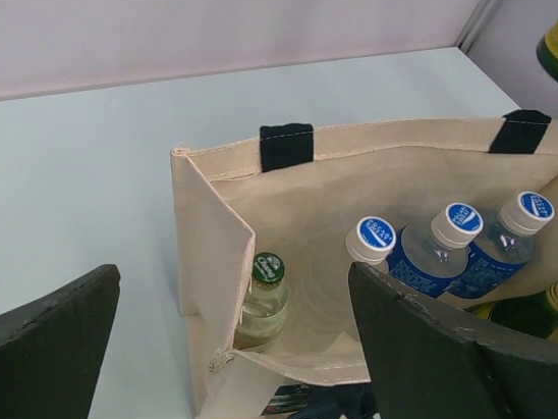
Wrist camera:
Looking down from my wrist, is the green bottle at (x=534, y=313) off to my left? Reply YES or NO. NO.
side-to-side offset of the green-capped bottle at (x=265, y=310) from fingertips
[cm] Right: 2.4 centimeters.
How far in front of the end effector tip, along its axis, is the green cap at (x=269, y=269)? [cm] 8.2 centimeters.
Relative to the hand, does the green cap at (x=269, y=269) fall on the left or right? Right.
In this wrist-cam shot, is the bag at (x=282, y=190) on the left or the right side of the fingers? Right.
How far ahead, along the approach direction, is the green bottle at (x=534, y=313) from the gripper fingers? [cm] 6.6 centimeters.
